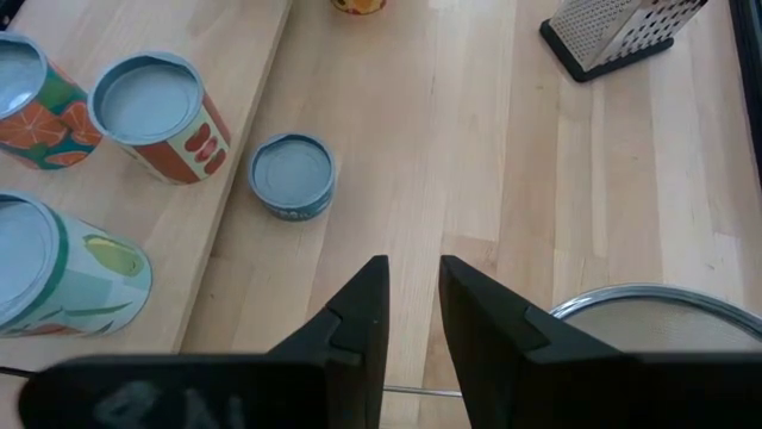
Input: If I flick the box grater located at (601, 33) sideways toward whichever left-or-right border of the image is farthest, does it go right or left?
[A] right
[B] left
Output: B
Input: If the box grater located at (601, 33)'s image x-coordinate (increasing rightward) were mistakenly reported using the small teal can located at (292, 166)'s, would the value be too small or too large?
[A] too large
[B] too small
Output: B
